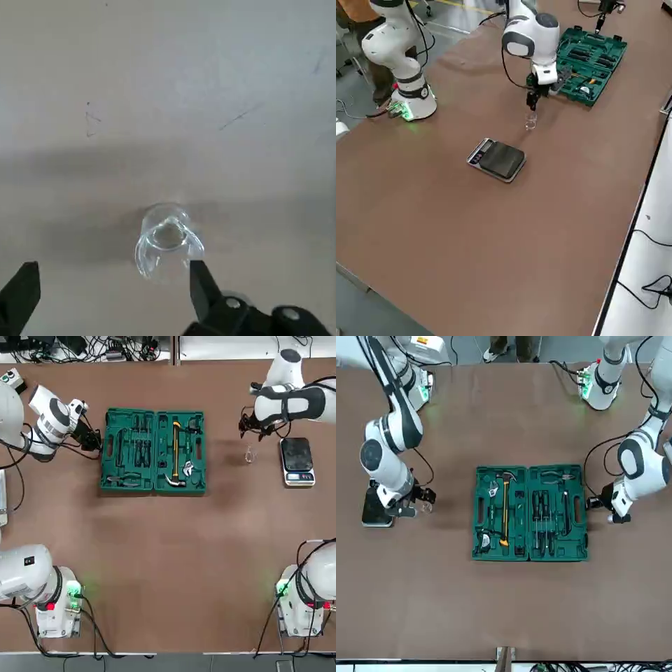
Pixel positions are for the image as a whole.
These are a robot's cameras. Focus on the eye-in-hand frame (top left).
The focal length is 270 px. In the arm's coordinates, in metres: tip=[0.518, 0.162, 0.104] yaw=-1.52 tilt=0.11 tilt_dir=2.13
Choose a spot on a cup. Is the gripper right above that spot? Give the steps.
Cup: at (168, 241)
Spot straight below the gripper: (133, 209)
Error right in the image ≈ 0.033 m
Error up in the image ≈ -0.032 m
Image right, in the arm's axes = (cos(yaw), sin(yaw)) = (cos(-1.52), sin(-1.52)) = (0.051, -0.999)
Image up, in the arm's axes = (-sin(yaw), cos(yaw)) = (0.999, 0.051)
Move = error right · image right + error up · image up = 0.033 · (0.051, -0.999) + (-0.032) · (0.999, 0.051) = (-0.030, -0.035) m
Target = tip + move = (0.518, 0.162) + (-0.030, -0.035) = (0.488, 0.127) m
Length of the move = √((-0.030)² + (-0.035)²) = 0.046 m
Lined up (within 0.02 m)? 0.046 ≥ 0.02, so no
